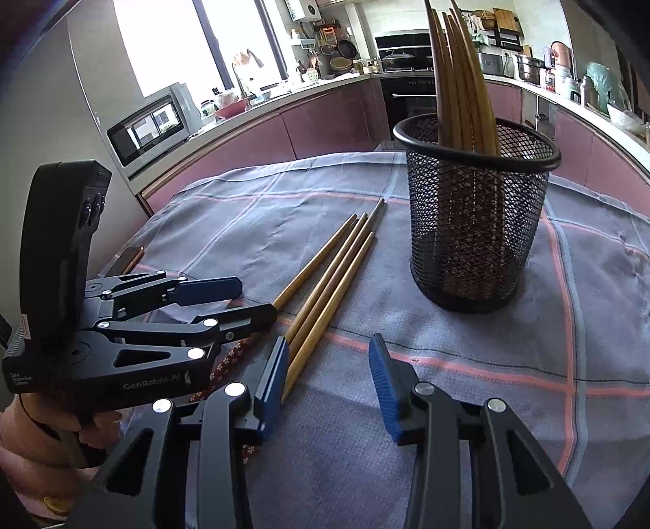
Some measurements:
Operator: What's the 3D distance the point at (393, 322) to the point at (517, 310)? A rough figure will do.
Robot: 3 in
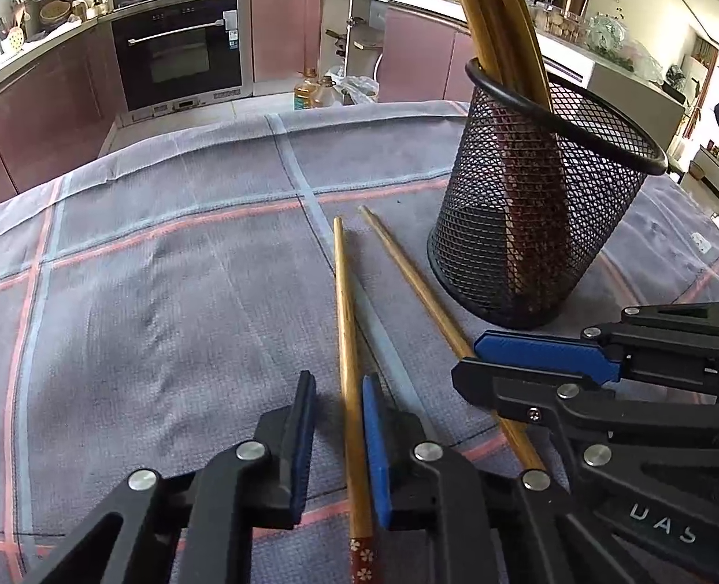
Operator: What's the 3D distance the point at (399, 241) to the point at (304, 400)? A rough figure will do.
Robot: 4 in
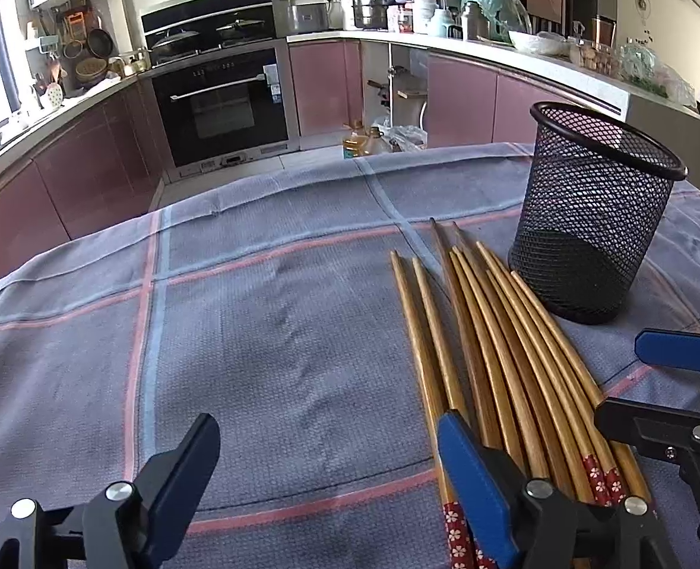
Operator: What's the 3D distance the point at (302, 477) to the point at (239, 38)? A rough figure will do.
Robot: 96 in
